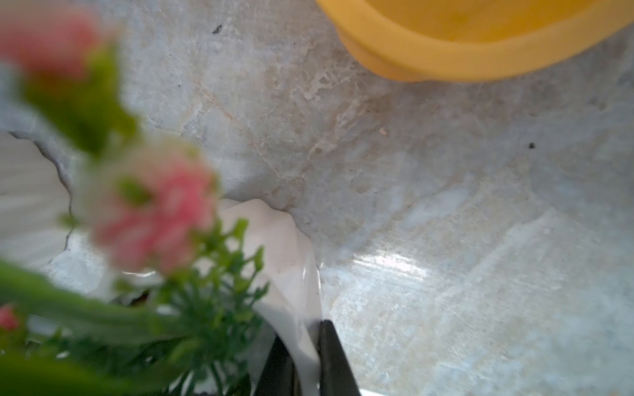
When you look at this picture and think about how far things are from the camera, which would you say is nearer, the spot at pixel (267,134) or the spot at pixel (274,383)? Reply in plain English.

Pretty sure it's the spot at pixel (274,383).

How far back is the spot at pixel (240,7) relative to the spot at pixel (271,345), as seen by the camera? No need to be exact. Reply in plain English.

My estimate is 2 in.

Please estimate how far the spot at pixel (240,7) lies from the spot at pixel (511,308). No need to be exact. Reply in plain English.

approx 9 in

